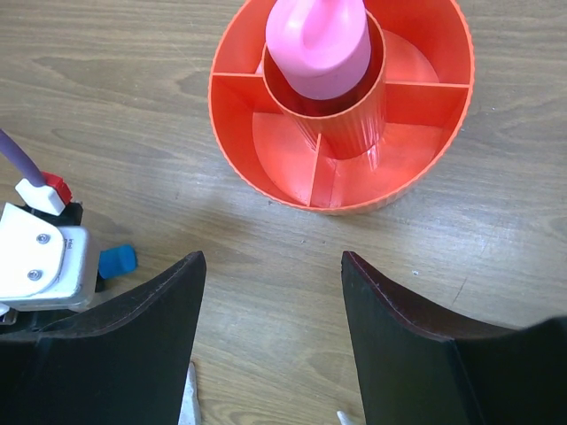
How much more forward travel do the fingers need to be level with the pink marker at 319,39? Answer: approximately 5.8 cm
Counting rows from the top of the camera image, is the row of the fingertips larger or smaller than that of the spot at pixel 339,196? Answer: larger
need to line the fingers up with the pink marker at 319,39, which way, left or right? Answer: right
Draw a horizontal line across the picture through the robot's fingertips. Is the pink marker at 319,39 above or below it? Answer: above
